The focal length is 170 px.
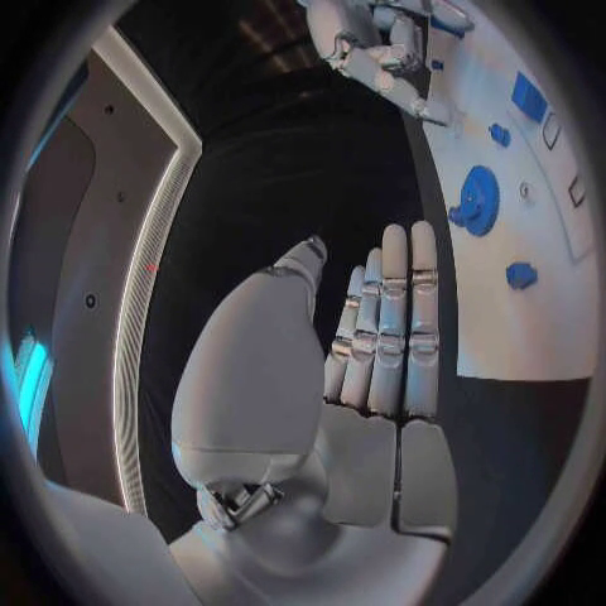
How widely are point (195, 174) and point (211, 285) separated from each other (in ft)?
3.111

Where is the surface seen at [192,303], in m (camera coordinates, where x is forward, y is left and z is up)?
(0.729, 0.555, -0.002)

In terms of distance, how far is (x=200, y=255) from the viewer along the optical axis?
2.564 feet

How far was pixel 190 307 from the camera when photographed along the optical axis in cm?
72.9

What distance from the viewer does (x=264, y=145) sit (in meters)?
0.838

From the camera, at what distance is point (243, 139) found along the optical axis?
939 millimetres

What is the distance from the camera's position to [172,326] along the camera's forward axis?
74.8cm

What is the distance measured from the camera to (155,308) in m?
0.835

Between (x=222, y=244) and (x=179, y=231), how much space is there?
49.5 cm

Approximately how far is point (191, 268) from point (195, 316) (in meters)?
0.230

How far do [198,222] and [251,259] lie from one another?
50.4 cm

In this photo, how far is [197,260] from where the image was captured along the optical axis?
30.73 inches

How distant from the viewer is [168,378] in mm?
694

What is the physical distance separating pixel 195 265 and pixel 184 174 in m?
0.865

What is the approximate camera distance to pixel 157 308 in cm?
83.0

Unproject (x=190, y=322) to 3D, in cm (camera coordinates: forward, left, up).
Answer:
(71.0, 55.9, -7.5)

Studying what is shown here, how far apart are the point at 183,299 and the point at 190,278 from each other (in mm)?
96

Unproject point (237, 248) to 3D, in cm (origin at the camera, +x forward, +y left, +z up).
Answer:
(71.0, 30.3, 19.5)
